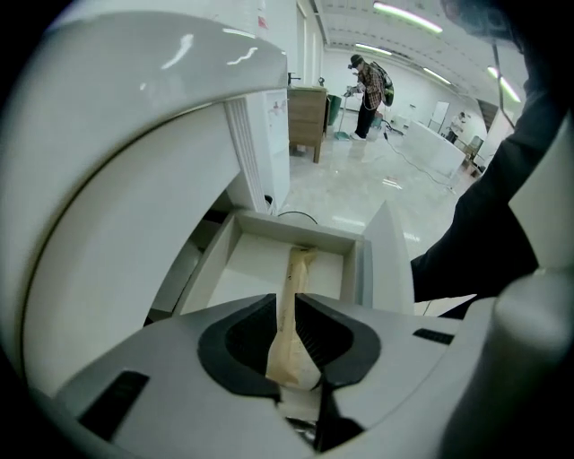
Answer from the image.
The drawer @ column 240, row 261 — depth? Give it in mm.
The drawer @ column 240, row 261 sits about 236 mm away.
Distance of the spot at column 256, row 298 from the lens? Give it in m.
The spot at column 256, row 298 sits about 0.09 m away.
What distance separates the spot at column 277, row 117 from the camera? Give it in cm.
It's roughly 57 cm from the lens.
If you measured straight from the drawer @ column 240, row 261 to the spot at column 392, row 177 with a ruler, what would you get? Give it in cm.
The distance is about 186 cm.
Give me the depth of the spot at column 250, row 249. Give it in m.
I'd estimate 0.25 m.
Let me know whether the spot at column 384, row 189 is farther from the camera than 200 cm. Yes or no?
No.
